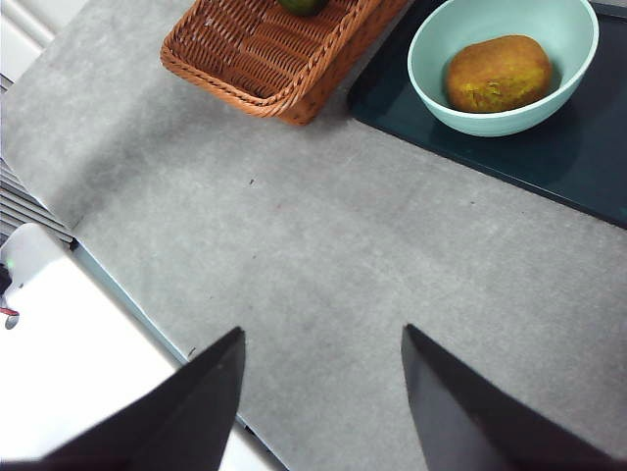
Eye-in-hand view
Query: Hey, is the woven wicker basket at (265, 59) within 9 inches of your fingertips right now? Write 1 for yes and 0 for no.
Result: 0
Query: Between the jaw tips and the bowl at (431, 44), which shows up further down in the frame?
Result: the jaw tips
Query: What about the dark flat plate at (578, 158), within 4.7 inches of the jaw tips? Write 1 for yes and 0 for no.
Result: 0
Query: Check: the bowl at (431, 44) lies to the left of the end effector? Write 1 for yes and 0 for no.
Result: 0
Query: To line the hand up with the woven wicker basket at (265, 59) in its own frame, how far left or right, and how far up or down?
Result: 2.2 inches left, 2.9 inches up
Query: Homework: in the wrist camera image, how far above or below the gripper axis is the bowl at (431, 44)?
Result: 3.3 inches up
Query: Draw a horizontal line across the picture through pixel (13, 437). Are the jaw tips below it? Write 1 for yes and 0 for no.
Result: 0
